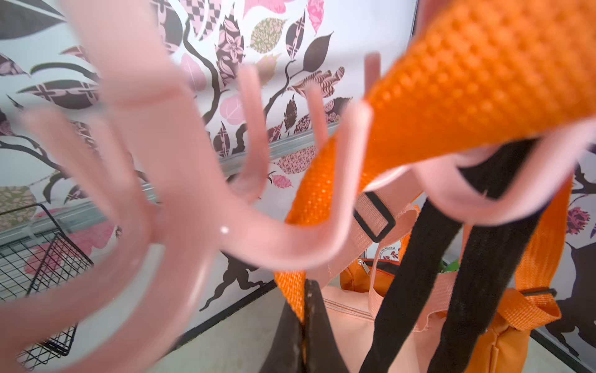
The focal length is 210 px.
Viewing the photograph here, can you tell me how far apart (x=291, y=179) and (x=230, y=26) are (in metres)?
0.350

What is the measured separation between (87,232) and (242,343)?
0.419 metres

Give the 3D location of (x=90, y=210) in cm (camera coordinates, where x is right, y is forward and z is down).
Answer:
(-34.3, 34.1, 4.9)

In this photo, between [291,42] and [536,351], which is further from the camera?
[536,351]

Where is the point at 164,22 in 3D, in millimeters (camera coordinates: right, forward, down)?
(-203, 310, -218)

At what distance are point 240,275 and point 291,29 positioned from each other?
0.610m

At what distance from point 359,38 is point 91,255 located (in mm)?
714

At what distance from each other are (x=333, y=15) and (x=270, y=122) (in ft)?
0.817

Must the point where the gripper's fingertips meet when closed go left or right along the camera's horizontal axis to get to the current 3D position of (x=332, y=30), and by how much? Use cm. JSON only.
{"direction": "right", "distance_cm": 7.2}

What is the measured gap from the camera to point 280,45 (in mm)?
415

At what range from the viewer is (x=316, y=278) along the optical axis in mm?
244

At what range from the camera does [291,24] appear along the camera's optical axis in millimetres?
408

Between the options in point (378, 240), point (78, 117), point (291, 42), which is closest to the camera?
point (378, 240)

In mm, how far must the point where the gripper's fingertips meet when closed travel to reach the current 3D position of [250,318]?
601

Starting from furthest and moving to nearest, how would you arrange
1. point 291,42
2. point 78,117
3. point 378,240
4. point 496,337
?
1. point 291,42
2. point 78,117
3. point 496,337
4. point 378,240

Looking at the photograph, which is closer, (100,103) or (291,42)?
(100,103)

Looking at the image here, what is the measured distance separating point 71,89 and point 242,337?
1.947 feet

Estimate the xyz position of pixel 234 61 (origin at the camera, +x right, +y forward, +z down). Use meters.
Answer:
(-0.121, 0.382, -0.202)

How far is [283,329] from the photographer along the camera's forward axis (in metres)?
0.067

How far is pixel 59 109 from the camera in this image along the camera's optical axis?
0.291 m

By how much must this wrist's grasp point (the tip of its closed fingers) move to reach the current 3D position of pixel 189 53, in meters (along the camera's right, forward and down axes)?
(-0.182, 0.248, -0.243)

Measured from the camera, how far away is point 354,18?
473mm

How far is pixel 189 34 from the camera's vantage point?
332mm

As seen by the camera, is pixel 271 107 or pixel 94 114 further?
pixel 271 107

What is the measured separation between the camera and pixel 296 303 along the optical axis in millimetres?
75

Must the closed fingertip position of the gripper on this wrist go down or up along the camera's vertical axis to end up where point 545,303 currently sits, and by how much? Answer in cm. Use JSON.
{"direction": "down", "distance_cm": 6.3}

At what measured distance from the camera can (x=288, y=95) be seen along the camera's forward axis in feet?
1.544
